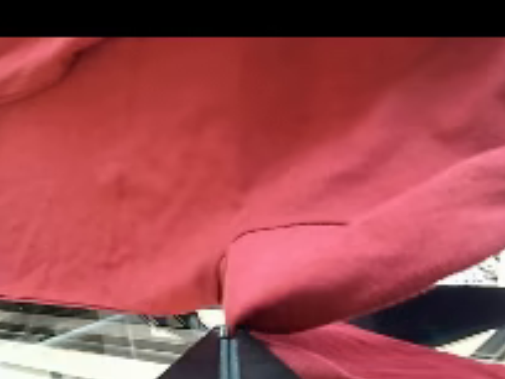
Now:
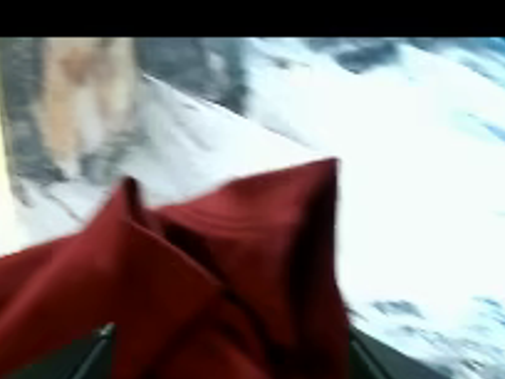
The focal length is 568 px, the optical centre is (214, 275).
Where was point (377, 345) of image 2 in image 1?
on the gripper
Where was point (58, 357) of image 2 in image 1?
on the gripper
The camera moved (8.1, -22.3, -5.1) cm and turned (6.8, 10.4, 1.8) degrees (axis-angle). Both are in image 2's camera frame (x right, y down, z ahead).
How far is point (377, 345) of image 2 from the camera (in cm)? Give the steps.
Same point in image 1: it moves with the camera, so can't triangulate
Depth by eye ≈ 14.8 cm
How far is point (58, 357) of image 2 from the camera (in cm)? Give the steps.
Same point in image 1: it moves with the camera, so can't triangulate
Depth by eye ≈ 13.6 cm
